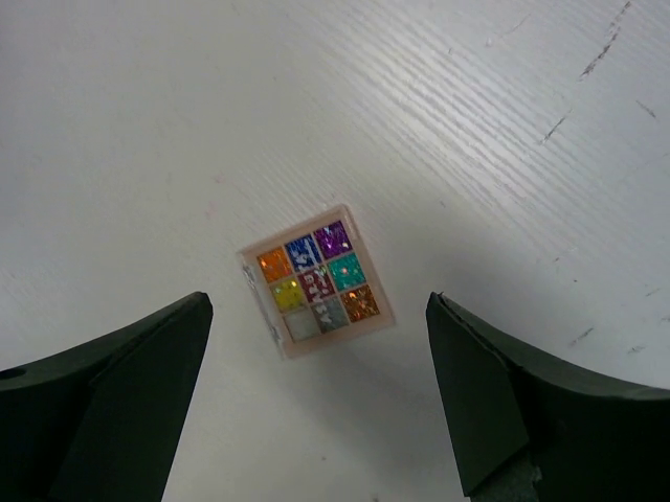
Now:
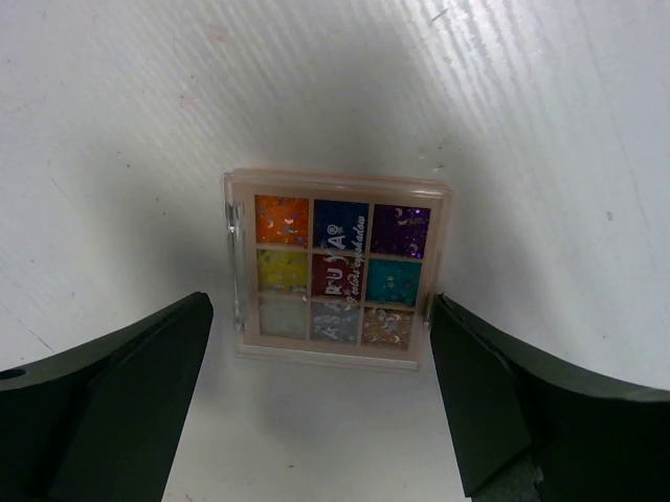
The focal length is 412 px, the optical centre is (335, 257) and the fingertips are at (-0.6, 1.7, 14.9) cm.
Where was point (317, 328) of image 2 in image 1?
[323, 324]
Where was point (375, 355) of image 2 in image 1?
[364, 325]
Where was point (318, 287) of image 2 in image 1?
[309, 295]
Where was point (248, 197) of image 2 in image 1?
[253, 259]
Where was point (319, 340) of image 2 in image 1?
[327, 331]
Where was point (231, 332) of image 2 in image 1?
[275, 347]
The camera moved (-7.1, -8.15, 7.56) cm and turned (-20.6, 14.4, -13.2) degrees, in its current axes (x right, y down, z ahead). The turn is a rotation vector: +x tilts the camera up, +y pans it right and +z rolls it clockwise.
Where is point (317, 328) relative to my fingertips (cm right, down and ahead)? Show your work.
In image 1: (323, 324)
Lens distortion: small
With the camera's turn undone = (323, 324) rotated by (20.6, -14.4, 13.2) degrees = (217, 157)
Parallax in y = 157 - 328 = -171 px
Pixels from centre = 157 - 257 = -100 px
Depth = (focal length × move down - pixels from centre × move ahead) / parallax = (412 × (-8.15) - (-100) × 7.56) / (-171) = (-3357.8 - (-756)) / (-171) = -2601.8 / (-171) = 15.2 cm
Right of the camera = (x - centre x) × depth / focal length = (317 - 335) × 15.2 / 412 = -0.7 cm
Down from the camera = (y - centre y) × depth / focal length = (328 - 257) × 15.2 / 412 = 2.6 cm
From the fingertips = (right, down, depth) - fingertips = (-0.7, 2.6, 15.2) - (-0.6, 1.7, 14.9) = (-0.1, 0.9, 0.3) cm
Would the fingertips close on that exact spot? yes
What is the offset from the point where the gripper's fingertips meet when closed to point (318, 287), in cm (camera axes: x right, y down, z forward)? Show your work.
In image 1: (309, 295)
Lens distortion: small
With the camera's turn undone = (309, 295) rotated by (20.6, -14.4, 13.2) degrees = (207, 122)
Parallax in y = 122 - 287 = -165 px
Pixels from centre = 122 - 257 = -135 px
Depth = (focal length × move down - pixels from centre × move ahead) / parallax = (412 × (-8.15) - (-135) × 7.56) / (-165) = (-3357.8 - (-1020.6)) / (-165) = -2337.2 / (-165) = 14.2 cm
Right of the camera = (x - centre x) × depth / focal length = (318 - 335) × 14.2 / 412 = -0.6 cm
Down from the camera = (y - centre y) × depth / focal length = (287 - 257) × 14.2 / 412 = 1.0 cm
From the fingertips = (right, down, depth) - fingertips = (-0.6, 1.0, 14.2) - (-0.6, 1.7, 14.9) = (0.0, -0.7, -0.7) cm
Would the fingertips close on that exact spot? yes
